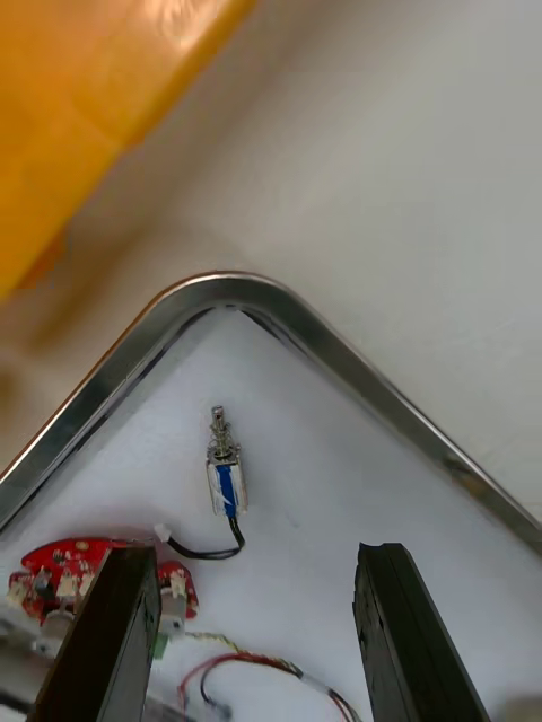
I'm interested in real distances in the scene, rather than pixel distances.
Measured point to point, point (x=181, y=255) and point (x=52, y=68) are 9 cm apart.
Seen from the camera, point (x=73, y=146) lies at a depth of 10 cm.
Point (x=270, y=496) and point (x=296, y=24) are 20 cm apart.
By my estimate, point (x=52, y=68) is 10 cm from the camera.
